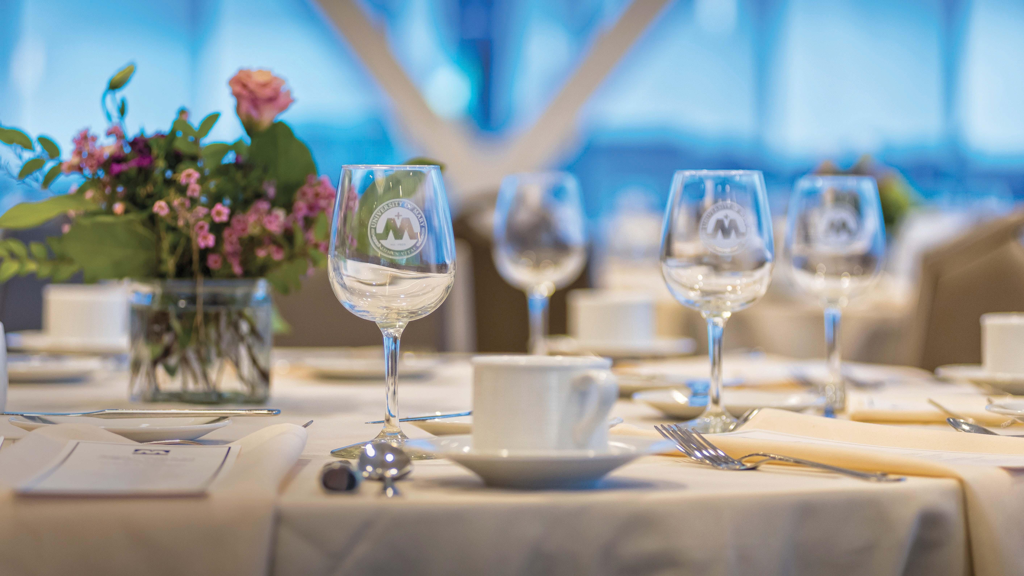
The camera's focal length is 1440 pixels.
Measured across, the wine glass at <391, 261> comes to nine centimetres.
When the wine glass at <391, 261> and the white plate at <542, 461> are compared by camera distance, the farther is the wine glass.
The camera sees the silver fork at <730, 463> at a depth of ninety-four centimetres.
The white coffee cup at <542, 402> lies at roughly eighty-six centimetres from the camera.
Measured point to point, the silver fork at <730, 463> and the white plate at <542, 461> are seventeen centimetres apart.
